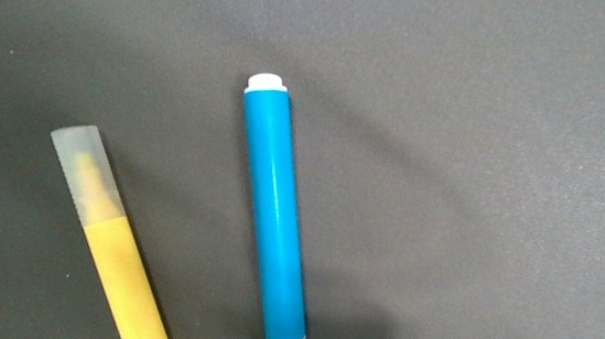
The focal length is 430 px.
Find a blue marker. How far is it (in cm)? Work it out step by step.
Position in the image: (267, 105)
Endpoints: (258, 255), (300, 251)
Span in the image = sqrt((300 - 258)**2 + (255 - 251)**2) = 42 px
Actual span ~ 1.5 cm
Distance = focal length * actual span / span in the image = 430 * 1.5 / 42 = 15.4 cm
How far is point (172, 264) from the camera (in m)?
0.166
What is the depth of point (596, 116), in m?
0.157
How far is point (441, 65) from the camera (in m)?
0.155
